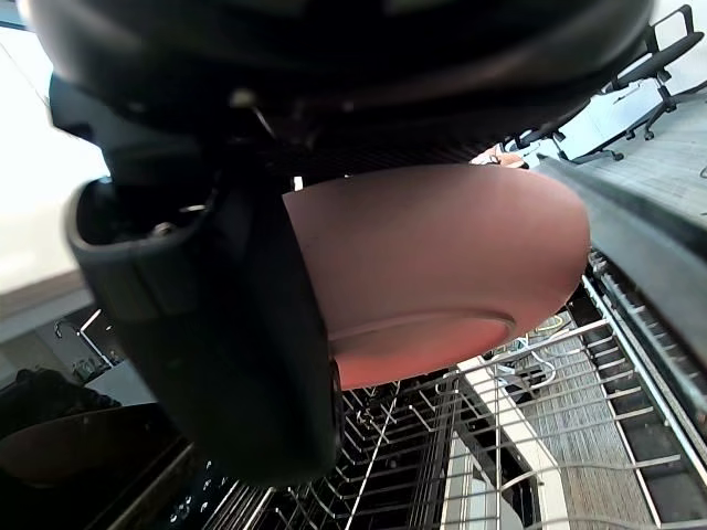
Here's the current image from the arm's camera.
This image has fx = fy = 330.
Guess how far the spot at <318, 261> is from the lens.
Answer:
Approximately 74 millimetres.
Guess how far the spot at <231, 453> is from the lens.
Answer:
Approximately 60 millimetres.
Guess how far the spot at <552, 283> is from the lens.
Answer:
Approximately 93 millimetres.
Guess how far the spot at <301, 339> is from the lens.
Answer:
Approximately 62 millimetres.
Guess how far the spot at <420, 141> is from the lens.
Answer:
Approximately 62 millimetres.
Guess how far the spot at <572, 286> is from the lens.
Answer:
Approximately 99 millimetres.
